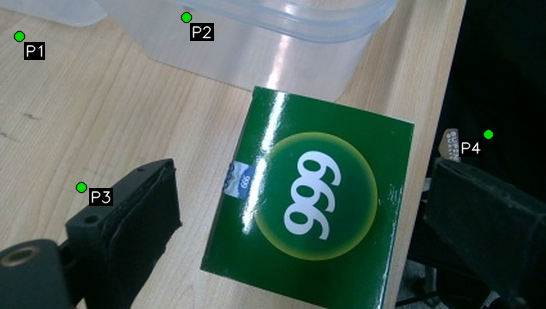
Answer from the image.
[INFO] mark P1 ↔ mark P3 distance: 6 in
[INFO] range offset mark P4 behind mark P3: 3 in
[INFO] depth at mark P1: 9 in
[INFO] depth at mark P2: 6 in
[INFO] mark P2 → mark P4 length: 12 in
